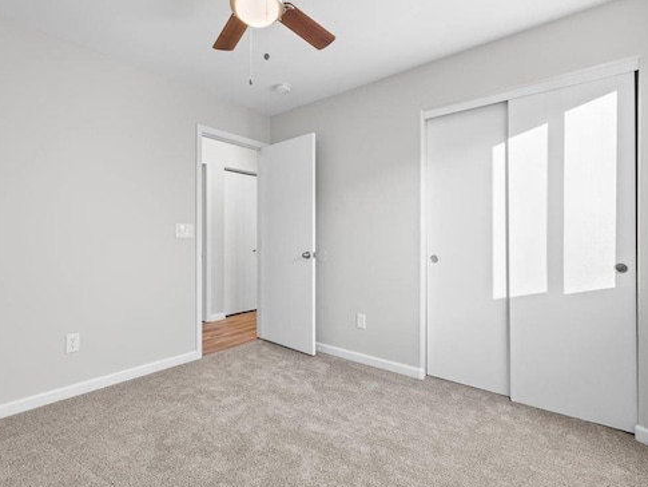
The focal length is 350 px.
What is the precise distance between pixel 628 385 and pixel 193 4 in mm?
3251

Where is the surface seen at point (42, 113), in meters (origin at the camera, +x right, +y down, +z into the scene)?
(-1.85, -0.85, 2.22)

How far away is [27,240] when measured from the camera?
214cm

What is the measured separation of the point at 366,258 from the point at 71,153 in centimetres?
238

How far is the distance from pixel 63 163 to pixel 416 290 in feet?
8.89

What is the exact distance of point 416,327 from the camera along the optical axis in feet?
9.34

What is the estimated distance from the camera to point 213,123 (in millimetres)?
3279

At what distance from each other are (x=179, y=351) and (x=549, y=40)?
11.5 ft

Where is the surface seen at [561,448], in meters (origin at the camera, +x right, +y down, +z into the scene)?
(1.21, 1.06, 1.88)

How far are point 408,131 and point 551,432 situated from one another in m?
2.22

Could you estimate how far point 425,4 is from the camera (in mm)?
2098

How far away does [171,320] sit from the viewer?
2936 mm

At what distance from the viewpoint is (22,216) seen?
6.97 feet

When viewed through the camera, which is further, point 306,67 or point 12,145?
point 306,67

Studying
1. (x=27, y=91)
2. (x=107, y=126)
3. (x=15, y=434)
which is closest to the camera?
(x=15, y=434)

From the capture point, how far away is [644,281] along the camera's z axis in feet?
6.56

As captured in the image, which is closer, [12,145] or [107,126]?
[12,145]

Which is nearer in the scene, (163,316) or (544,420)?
(544,420)

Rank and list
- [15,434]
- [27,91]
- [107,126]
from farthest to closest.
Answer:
[107,126]
[27,91]
[15,434]

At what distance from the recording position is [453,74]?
2.69 m

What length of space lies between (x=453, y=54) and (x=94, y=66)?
2.60 m

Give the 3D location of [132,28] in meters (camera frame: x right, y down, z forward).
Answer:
(-1.23, -1.37, 2.23)

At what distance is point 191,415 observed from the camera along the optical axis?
210 centimetres
